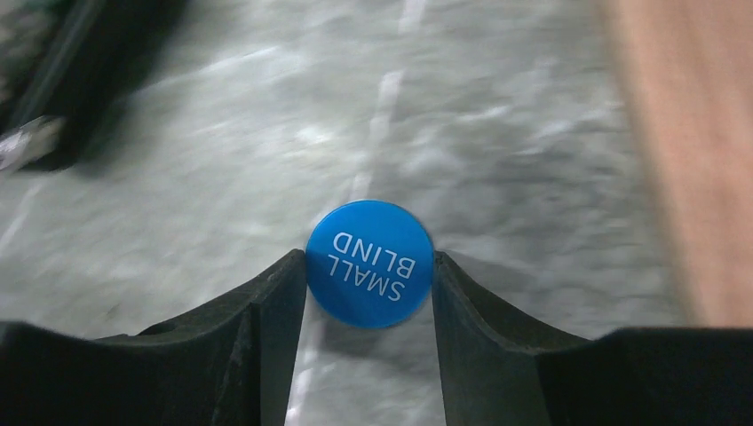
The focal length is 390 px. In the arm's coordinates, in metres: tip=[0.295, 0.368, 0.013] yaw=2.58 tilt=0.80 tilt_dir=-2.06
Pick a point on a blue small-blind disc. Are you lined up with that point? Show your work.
Blue small-blind disc: at (369, 248)
Where the gripper would land if lowered straight down: (368, 259)
Offset right in the image: about 0.000 m
Offset up in the image: about 0.005 m
Image right, in the arm's axes = (cos(yaw), sin(yaw)) = (cos(2.58), sin(2.58)) = (-0.846, 0.533)
Image up, in the arm's axes = (-sin(yaw), cos(yaw)) = (-0.533, -0.846)
Move = offset right * image right + offset up * image up = 0.000 * (-0.846, 0.533) + 0.005 * (-0.533, -0.846) = (-0.003, -0.004) m
Target = tip + move = (0.295, 0.368) + (-0.003, -0.004) = (0.292, 0.364) m
Distance to move = sqrt((-0.003)^2 + (-0.004)^2) = 0.005 m
Lined up (within 0.02 m)? 0.005 < 0.02, so yes
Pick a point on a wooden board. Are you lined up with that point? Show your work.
Wooden board: at (683, 39)
Where the gripper would land if lowered straight down: (368, 259)
Offset right in the image: about 0.109 m
Offset up in the image: about 0.079 m
Image right, in the arm's axes = (cos(yaw), sin(yaw)) = (cos(2.58), sin(2.58)) = (-0.846, 0.533)
Image up, in the arm's axes = (-sin(yaw), cos(yaw)) = (-0.533, -0.846)
Move = offset right * image right + offset up * image up = 0.109 * (-0.846, 0.533) + 0.079 * (-0.533, -0.846) = (-0.134, -0.009) m
Target = tip + move = (0.295, 0.368) + (-0.134, -0.009) = (0.161, 0.359) m
Distance to move = sqrt((-0.134)^2 + (-0.009)^2) = 0.134 m
Lined up (within 0.02 m)? 0.134 >= 0.02, so no
